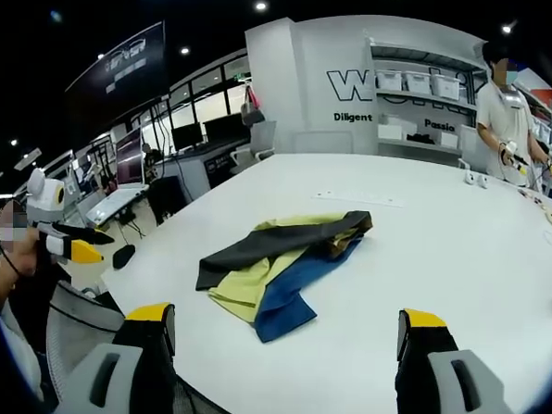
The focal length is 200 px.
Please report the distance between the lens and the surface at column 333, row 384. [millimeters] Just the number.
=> 151
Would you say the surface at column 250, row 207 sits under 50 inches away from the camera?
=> Yes
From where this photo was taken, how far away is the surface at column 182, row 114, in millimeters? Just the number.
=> 4053
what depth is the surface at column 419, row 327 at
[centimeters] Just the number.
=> 6.1
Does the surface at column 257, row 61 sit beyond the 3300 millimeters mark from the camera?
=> No
